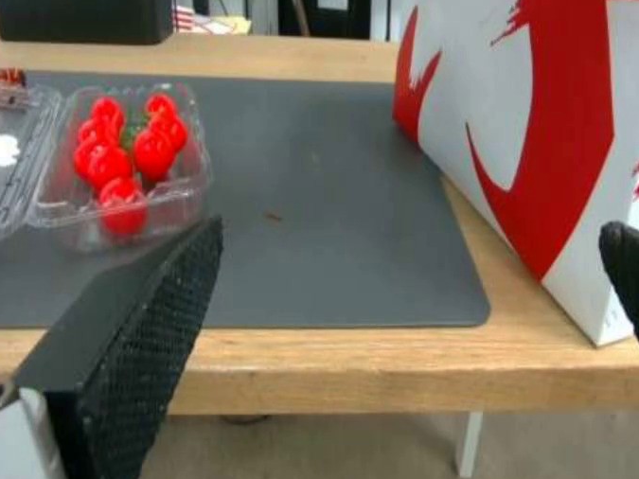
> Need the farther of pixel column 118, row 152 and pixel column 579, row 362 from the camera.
pixel column 118, row 152
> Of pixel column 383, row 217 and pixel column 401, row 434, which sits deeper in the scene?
pixel column 401, row 434
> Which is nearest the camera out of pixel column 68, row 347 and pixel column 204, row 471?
pixel column 68, row 347
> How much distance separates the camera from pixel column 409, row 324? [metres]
0.25
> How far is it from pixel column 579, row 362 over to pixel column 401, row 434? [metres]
1.06
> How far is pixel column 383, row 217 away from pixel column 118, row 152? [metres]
0.20
